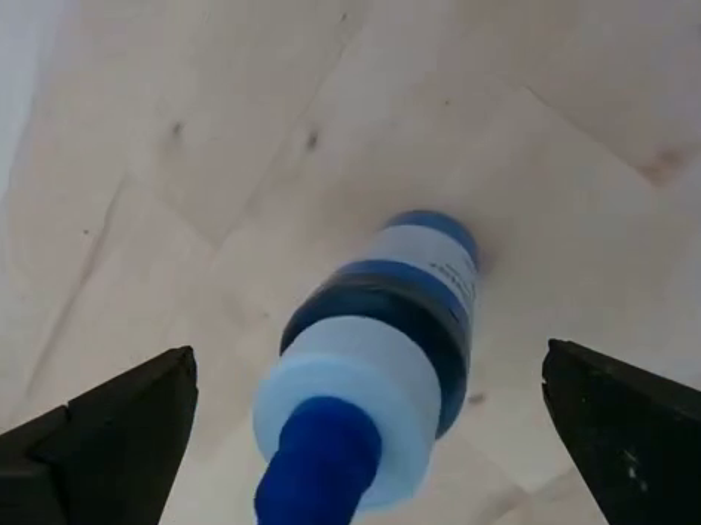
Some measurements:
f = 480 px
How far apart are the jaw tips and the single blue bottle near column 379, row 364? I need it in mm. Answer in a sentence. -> Right now, the single blue bottle near column 379, row 364 is 32 millimetres from the gripper tips.
